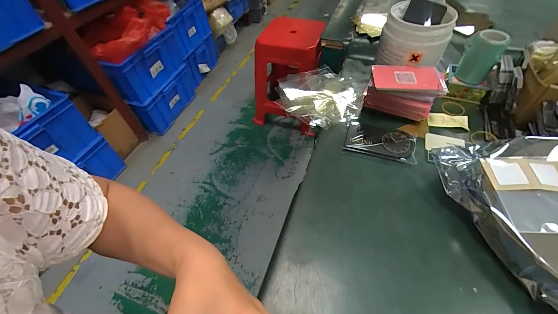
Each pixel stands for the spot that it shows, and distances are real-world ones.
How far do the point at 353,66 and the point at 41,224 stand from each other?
0.48 meters

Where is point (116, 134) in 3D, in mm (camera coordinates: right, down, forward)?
(-829, -114, 1267)

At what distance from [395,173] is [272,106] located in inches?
43.91

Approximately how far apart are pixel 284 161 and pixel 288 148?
0.296ft

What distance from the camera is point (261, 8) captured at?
2390mm

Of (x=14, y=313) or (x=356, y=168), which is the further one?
(x=356, y=168)

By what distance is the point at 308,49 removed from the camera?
1.09 metres

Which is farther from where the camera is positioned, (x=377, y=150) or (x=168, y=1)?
(x=168, y=1)

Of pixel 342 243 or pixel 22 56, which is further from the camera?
pixel 22 56

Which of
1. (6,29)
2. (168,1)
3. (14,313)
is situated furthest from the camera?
(168,1)

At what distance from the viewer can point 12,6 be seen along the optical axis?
0.74 metres

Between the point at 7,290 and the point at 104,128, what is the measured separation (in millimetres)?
1297

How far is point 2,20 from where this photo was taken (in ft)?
2.40

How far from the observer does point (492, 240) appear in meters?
0.25

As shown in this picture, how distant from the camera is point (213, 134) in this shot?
4.818ft

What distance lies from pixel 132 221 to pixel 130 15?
1.31m

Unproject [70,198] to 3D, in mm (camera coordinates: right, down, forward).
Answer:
(-166, 33, 198)

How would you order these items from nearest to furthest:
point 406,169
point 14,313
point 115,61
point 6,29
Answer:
1. point 14,313
2. point 406,169
3. point 6,29
4. point 115,61

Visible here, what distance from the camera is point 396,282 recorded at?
24.3 cm

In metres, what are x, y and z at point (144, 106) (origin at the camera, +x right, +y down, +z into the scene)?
(-0.695, -0.261, 1.280)

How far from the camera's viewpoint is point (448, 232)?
262 millimetres

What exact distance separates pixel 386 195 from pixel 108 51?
4.303 ft

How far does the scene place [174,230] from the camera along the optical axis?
252mm
